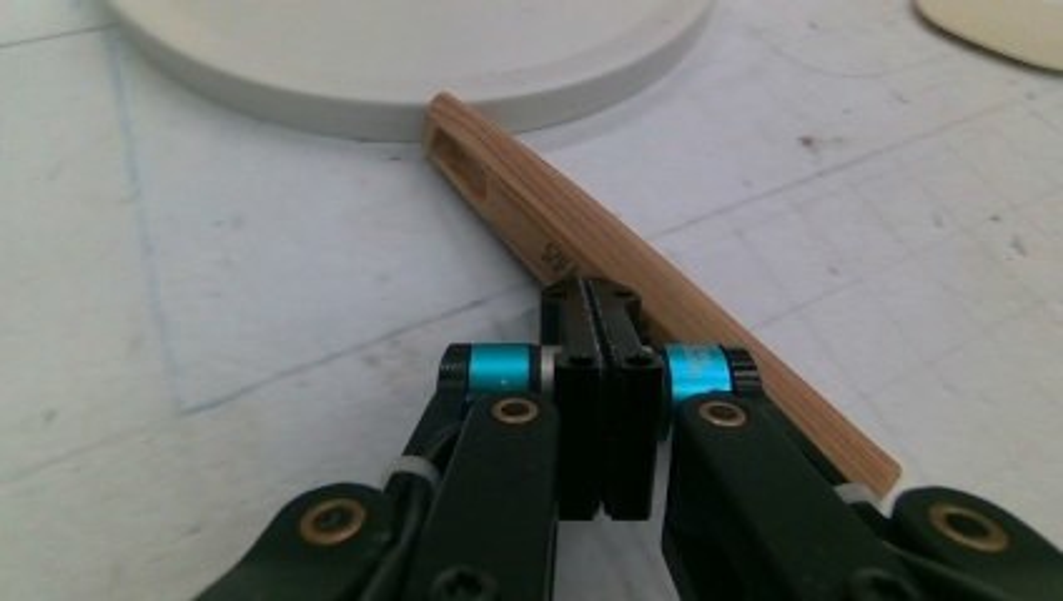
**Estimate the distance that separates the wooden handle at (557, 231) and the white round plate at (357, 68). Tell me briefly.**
0.070 m or so.

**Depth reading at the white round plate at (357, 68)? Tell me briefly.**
About 0.138 m from the camera.

